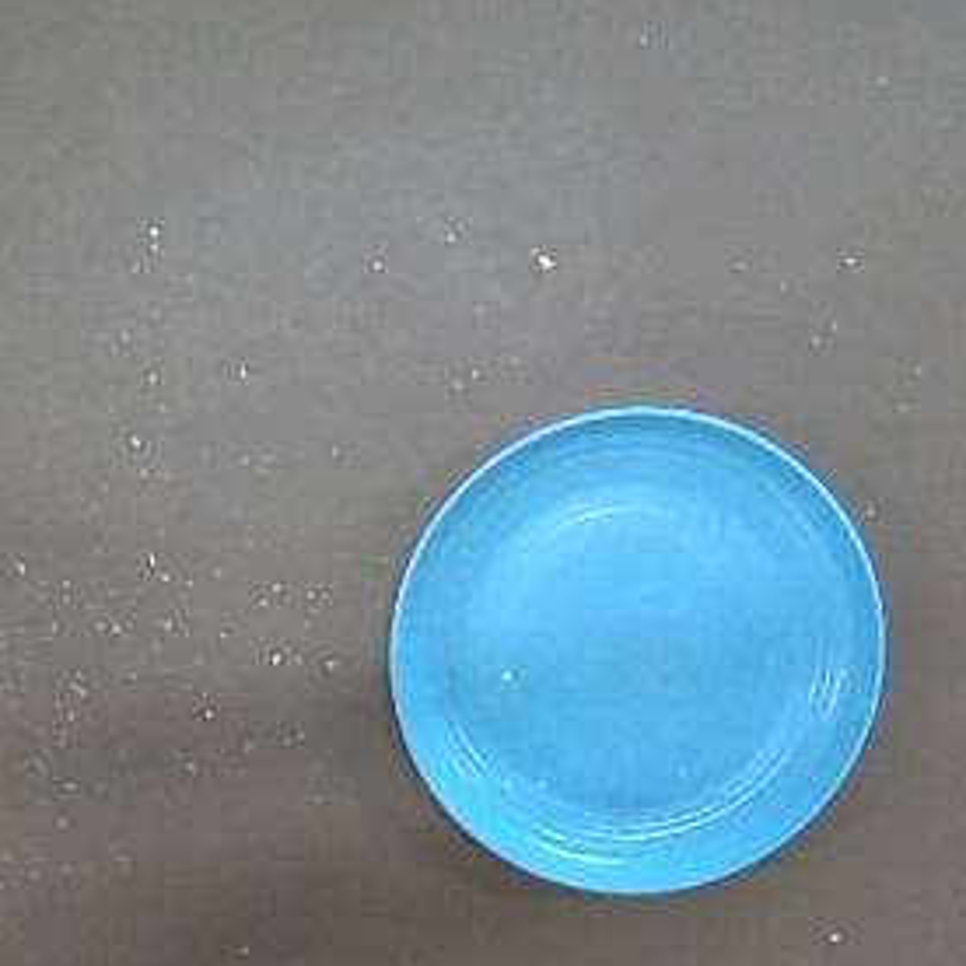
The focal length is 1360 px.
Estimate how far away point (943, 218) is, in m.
0.539
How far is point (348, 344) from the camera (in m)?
0.543
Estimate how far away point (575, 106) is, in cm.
52.9
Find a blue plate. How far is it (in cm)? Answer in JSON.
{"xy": [638, 617], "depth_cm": 55.7}
